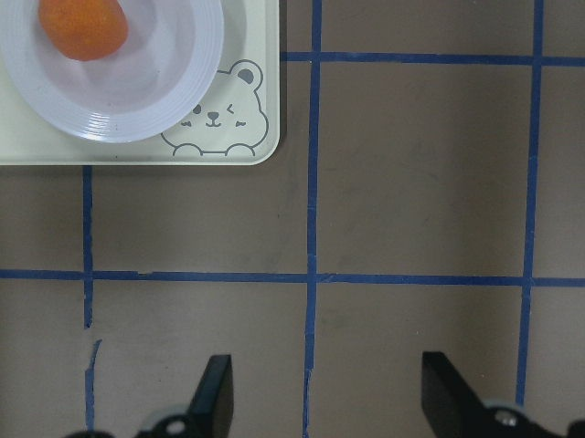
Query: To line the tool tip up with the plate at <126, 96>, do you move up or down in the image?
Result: Up
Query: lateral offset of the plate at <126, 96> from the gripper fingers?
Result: Left by 19.1cm
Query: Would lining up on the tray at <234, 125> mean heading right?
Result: Nope
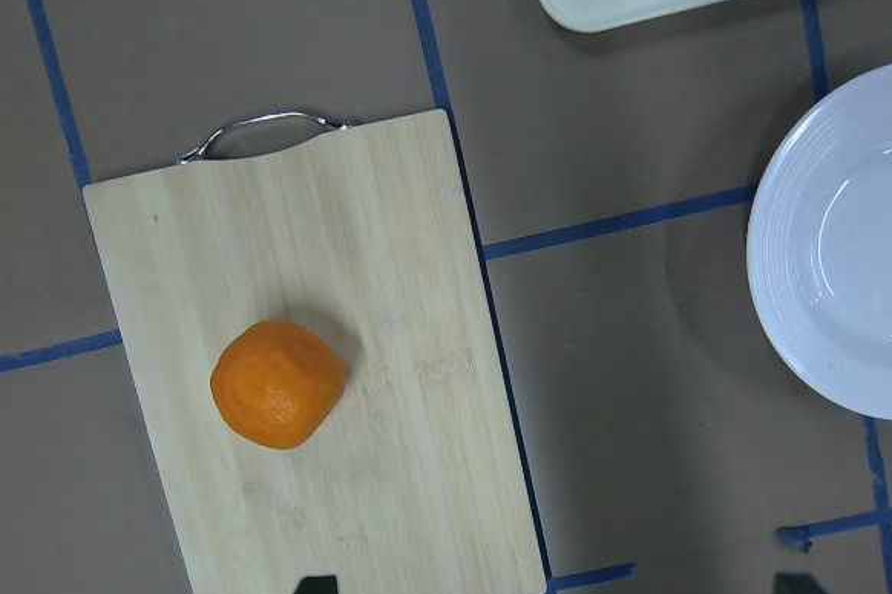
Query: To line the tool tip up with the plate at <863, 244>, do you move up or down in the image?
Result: Up
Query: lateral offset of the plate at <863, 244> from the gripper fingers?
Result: Right by 22.7cm
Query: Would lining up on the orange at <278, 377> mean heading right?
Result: Nope
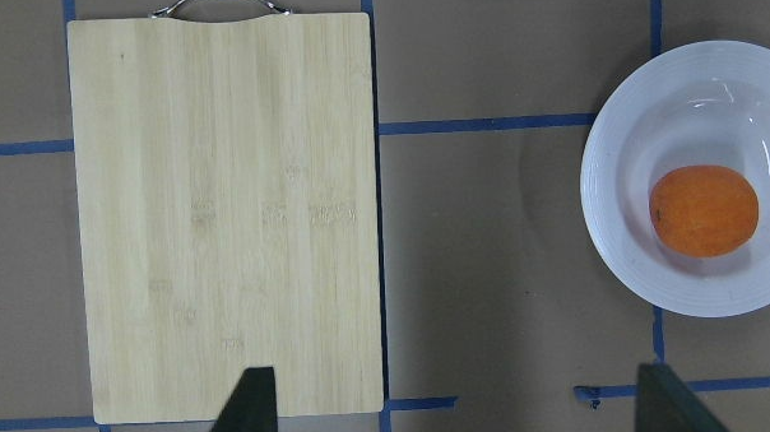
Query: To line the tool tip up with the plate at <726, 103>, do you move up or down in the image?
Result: Up
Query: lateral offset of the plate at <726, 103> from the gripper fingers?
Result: Right by 25.0cm
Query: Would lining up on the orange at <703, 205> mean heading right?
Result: Yep
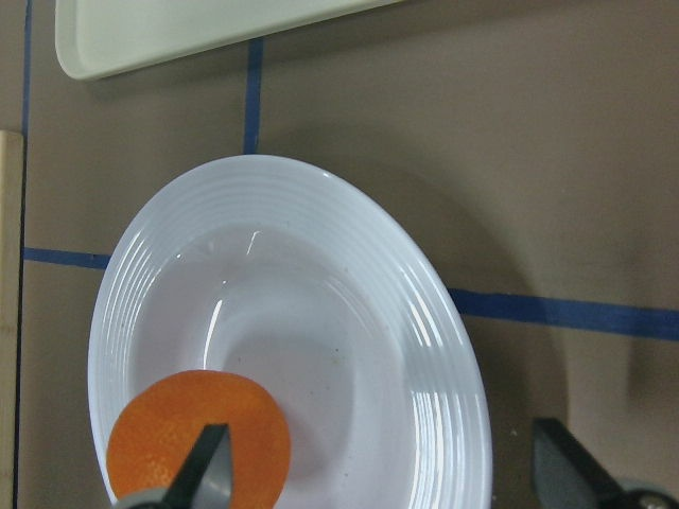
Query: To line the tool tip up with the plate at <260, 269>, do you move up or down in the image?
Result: Up
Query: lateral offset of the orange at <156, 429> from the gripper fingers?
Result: Left by 8.6cm
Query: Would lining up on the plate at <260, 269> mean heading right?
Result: Nope
